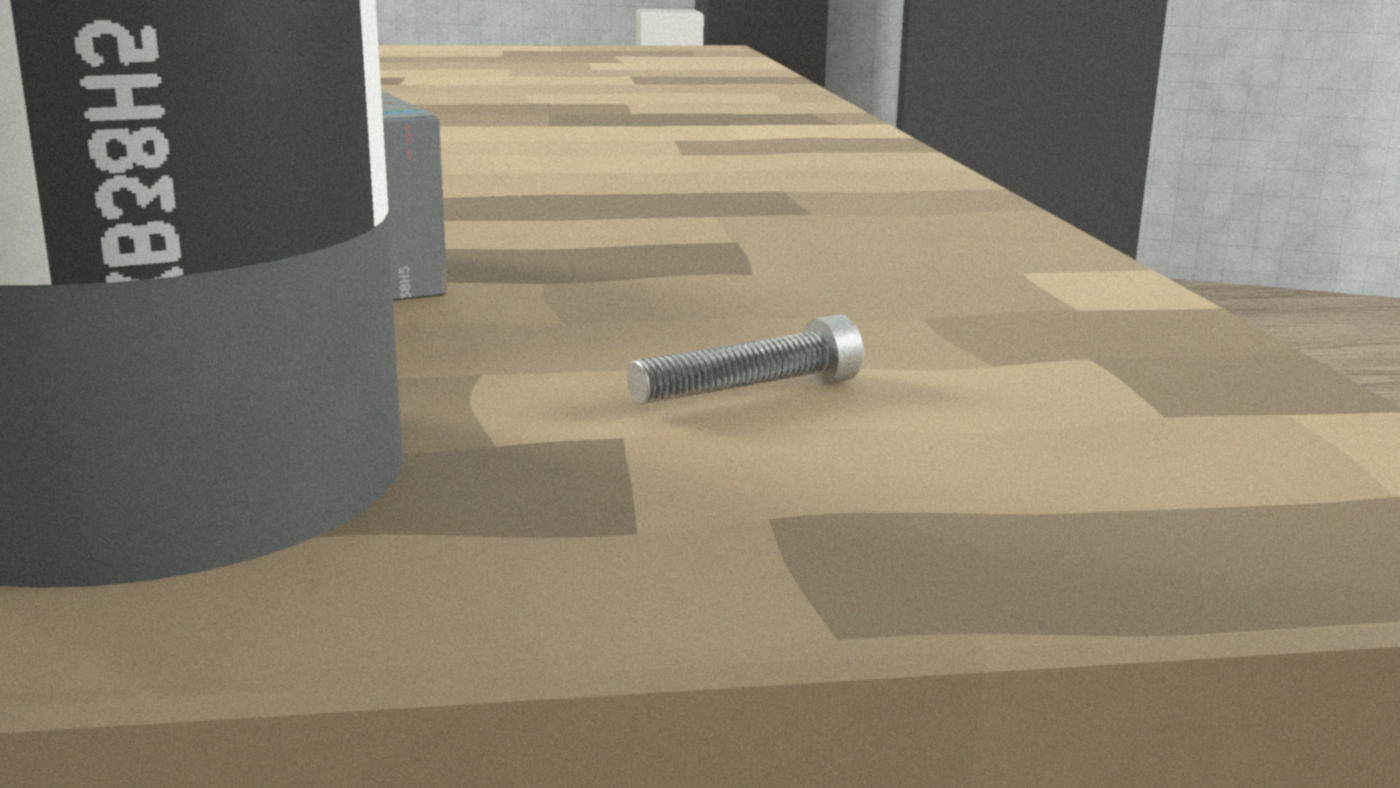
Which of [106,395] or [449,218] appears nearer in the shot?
[106,395]

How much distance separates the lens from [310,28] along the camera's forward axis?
0.573 feet

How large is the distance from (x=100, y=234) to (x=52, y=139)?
0.039 feet

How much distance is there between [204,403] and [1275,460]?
0.165 metres

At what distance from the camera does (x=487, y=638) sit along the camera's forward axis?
16.6 cm

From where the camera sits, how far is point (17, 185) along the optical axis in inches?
6.29

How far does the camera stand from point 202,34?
16.3 centimetres

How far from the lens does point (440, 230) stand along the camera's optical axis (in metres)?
0.306

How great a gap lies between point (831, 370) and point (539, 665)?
109mm

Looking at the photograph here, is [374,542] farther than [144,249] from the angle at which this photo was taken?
Yes

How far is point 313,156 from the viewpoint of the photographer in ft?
0.587

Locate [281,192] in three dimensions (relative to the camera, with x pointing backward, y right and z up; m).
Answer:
(-0.176, -0.053, 0.026)

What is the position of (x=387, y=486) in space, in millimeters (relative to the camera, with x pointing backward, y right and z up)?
(-208, -47, -14)

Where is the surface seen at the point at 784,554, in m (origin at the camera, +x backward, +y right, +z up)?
(-0.189, 0.012, -0.022)

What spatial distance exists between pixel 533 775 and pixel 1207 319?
20.3 centimetres

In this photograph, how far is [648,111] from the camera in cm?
60.3

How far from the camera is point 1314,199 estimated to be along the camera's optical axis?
306.1 cm

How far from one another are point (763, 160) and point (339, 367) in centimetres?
31.7

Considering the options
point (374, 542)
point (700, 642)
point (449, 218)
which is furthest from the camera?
point (449, 218)

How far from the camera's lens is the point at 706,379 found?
9.47 inches

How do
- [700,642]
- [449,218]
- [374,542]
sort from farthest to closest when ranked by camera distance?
[449,218], [374,542], [700,642]

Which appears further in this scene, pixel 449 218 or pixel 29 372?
pixel 449 218

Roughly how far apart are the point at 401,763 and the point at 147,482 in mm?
51
